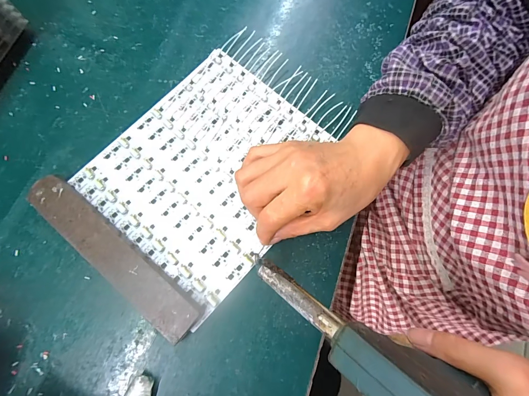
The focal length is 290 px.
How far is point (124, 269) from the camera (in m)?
0.26
